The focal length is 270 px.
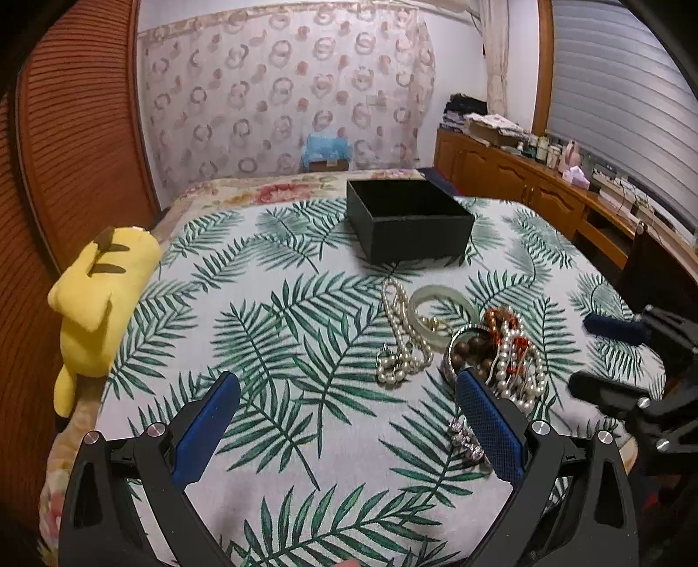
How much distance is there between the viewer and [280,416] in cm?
17.2

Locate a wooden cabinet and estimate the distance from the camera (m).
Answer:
(524, 183), 1.237 m

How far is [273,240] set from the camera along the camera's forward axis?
0.336 m

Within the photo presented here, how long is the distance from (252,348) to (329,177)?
130.3 centimetres

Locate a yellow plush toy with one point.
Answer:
[100,297]

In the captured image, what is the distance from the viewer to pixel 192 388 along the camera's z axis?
0.181 metres

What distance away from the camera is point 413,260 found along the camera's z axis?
1.004 ft

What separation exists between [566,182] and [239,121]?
2.208 m

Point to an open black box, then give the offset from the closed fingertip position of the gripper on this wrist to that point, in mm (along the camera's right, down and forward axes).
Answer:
(410, 220), offset (64, -113, 134)

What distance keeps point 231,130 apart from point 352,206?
6.379ft

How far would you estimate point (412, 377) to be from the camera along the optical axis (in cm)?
19.7

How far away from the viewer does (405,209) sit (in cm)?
38.1

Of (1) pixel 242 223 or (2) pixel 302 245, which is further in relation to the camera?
(1) pixel 242 223

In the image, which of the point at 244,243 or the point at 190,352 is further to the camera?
the point at 244,243

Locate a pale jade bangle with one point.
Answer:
(441,308)

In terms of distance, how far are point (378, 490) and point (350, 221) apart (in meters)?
0.324

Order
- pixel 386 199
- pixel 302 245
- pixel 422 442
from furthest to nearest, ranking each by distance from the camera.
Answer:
pixel 386 199, pixel 302 245, pixel 422 442

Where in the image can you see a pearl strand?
(399, 336)

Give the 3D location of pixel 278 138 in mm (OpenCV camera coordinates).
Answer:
(-540, -1228, 1779)

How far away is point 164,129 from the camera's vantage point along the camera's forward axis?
4.642 feet

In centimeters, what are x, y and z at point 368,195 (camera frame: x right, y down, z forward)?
(2.9, -14.4, 36.0)

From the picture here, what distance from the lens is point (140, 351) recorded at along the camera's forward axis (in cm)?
20.1
